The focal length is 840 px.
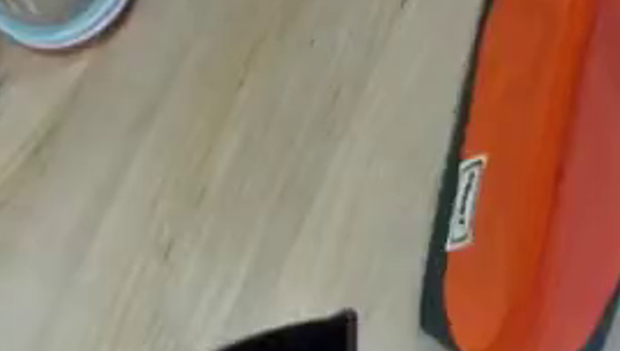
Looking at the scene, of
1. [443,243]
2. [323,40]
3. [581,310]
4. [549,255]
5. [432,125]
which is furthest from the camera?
[323,40]

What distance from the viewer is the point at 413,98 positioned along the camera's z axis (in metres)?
0.397

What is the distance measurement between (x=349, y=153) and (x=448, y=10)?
0.085m

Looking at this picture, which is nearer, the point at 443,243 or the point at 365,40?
the point at 443,243

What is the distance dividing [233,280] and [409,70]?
128 mm

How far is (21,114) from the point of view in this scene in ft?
1.422

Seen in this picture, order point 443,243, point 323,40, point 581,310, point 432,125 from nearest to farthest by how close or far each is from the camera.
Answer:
point 581,310 < point 443,243 < point 432,125 < point 323,40

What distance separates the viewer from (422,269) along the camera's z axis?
1.206 ft

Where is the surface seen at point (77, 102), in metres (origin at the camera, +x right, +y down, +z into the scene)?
(-0.115, -0.035, 0.430)

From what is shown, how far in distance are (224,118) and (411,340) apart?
140 mm

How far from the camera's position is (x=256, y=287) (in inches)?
14.92

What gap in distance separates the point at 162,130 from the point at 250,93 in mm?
46

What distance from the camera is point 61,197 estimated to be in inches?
16.27

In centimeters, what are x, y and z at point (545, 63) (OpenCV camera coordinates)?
(8.5, -4.0, 30.6)

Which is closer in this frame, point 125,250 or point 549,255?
point 549,255

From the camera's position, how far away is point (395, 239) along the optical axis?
375 mm

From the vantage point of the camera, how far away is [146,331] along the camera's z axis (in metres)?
0.381

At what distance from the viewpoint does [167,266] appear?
1.281 feet

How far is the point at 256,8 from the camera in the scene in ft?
1.410

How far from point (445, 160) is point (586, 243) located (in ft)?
0.316

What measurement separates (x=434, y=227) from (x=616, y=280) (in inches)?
3.30

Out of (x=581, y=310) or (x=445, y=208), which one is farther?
(x=445, y=208)

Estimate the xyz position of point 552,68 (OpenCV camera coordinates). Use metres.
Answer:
(0.087, -0.038, 0.301)
